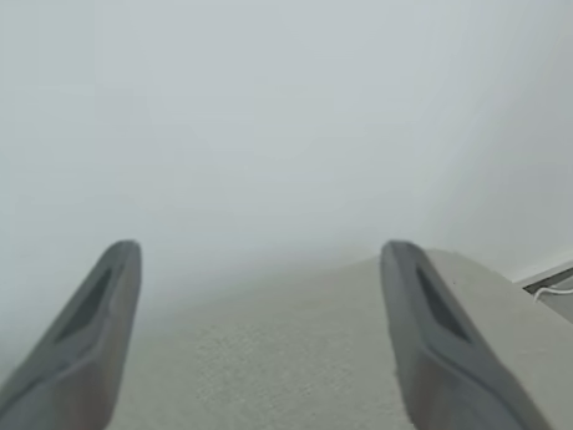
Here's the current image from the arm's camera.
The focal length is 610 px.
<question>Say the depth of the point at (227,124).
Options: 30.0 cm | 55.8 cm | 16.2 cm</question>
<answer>55.8 cm</answer>
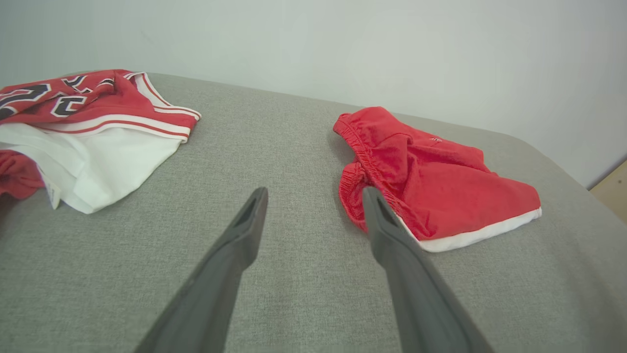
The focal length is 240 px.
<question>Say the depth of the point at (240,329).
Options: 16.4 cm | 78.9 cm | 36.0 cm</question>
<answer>16.4 cm</answer>
